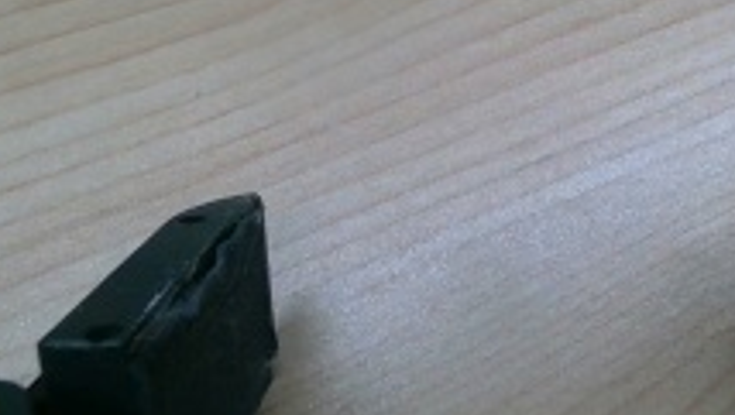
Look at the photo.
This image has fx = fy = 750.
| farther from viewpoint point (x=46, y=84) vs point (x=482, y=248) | Point (x=46, y=84) |
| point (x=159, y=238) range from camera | 81 mm |
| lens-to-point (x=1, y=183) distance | 125 mm |
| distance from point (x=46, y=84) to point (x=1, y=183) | 20 mm |
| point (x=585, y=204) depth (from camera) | 112 mm |
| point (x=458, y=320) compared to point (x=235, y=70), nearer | Point (x=458, y=320) |
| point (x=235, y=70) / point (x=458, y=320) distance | 59 mm |
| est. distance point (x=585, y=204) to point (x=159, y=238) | 63 mm |
